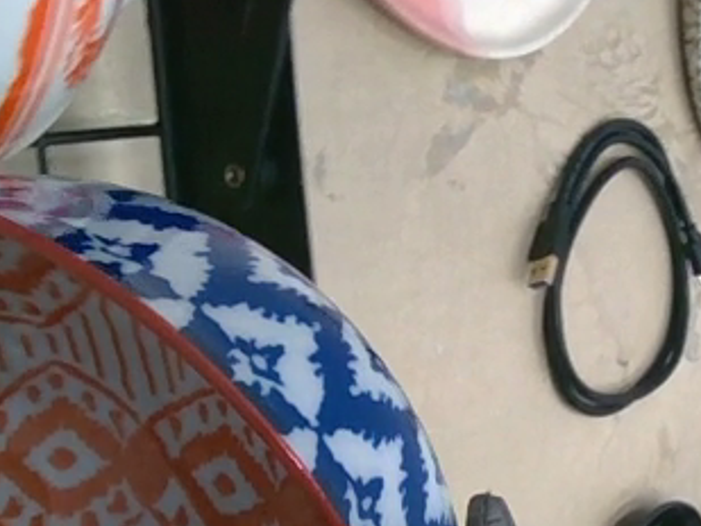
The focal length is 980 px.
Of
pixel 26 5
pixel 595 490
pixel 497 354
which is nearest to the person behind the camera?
pixel 26 5

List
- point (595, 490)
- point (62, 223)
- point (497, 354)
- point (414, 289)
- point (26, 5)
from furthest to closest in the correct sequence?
point (595, 490) > point (497, 354) > point (414, 289) > point (26, 5) > point (62, 223)

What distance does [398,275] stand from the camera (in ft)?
1.166

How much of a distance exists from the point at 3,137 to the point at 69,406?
42 mm

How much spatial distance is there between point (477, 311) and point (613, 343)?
0.383 feet

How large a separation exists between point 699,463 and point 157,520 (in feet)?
1.581

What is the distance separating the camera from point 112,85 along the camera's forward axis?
26.9 centimetres

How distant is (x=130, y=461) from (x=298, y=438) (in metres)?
0.069

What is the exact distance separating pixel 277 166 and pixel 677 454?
15.40 inches

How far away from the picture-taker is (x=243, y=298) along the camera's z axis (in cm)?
10.6

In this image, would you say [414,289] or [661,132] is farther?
[661,132]

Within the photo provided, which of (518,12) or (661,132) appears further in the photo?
(661,132)

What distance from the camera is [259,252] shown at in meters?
0.118

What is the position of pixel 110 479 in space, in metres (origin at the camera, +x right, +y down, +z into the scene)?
(-0.037, 0.034, 0.158)

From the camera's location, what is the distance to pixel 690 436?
21.65 inches

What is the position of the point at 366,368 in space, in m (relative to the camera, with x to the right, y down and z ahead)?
(0.002, 0.012, 0.112)

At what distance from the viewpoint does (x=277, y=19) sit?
214 millimetres

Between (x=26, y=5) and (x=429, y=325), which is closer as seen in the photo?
(x=26, y=5)

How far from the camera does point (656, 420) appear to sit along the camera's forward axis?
0.515 m

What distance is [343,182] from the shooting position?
33.2cm

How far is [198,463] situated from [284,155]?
3.79 inches

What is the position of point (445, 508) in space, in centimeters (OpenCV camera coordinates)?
(1.1, 2.8, 11.1)

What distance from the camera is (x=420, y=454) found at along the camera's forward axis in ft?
0.363
